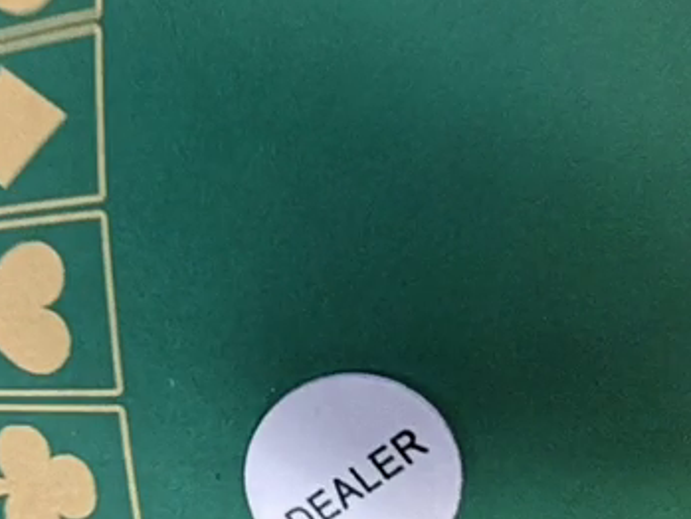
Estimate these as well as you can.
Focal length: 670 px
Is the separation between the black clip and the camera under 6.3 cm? I don't see the black clip anywhere in the frame.
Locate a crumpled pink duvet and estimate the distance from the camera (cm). There isn't a crumpled pink duvet in this view.
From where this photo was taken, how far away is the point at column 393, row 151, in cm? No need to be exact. 14 cm
